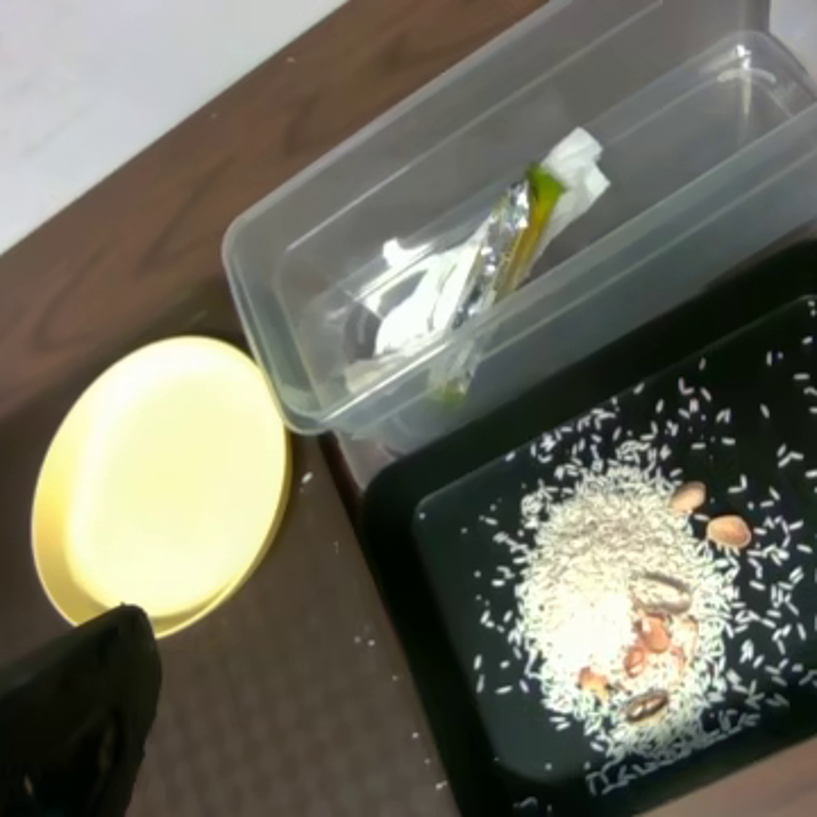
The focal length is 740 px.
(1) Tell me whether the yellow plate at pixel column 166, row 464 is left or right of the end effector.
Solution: left
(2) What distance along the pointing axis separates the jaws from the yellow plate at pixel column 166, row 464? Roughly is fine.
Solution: about 13 inches
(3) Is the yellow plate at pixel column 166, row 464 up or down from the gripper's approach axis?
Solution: down
